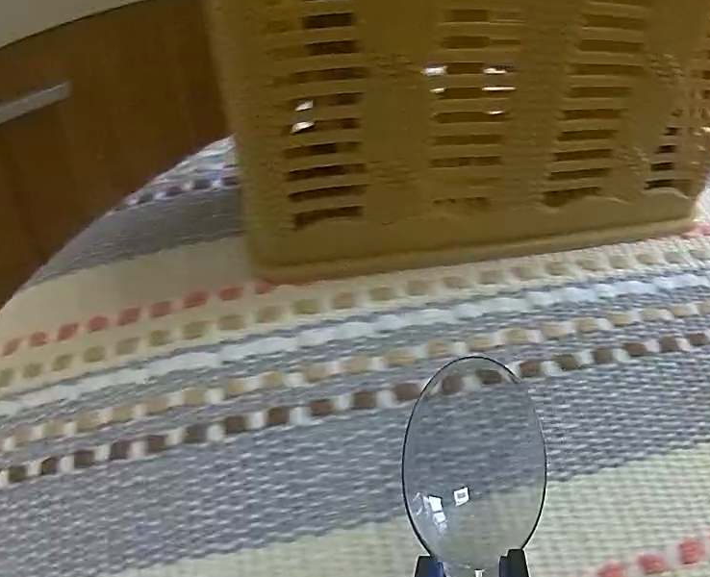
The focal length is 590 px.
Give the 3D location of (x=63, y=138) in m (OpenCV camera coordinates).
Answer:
(-0.192, -0.106, 0.349)

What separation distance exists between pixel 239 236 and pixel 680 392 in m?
0.169

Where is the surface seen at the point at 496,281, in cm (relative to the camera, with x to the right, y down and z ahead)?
(4.9, -0.3, 20.2)

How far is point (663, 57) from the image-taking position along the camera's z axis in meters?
0.158

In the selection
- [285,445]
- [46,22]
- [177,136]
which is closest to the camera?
[285,445]

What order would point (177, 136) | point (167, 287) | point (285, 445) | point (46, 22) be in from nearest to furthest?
1. point (285, 445)
2. point (167, 287)
3. point (46, 22)
4. point (177, 136)

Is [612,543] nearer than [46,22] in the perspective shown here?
Yes

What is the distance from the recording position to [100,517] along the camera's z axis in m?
0.151

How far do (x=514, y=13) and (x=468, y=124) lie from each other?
0.125 feet

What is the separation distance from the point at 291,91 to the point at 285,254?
6.2cm

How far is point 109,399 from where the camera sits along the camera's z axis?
0.589 feet

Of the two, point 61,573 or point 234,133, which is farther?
point 234,133

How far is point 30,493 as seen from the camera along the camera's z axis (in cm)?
15.8

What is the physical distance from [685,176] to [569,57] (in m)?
0.081

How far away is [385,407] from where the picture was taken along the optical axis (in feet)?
0.554

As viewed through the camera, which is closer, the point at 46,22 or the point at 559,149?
the point at 559,149

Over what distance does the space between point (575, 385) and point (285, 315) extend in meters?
0.096

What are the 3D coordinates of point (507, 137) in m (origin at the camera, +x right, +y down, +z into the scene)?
(0.045, -0.048, 0.176)

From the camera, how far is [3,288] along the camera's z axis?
0.415m

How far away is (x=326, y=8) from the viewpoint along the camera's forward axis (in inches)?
5.55

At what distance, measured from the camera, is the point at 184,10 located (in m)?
0.310

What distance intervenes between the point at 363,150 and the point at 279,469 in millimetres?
95

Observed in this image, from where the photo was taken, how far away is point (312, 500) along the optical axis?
0.493 ft
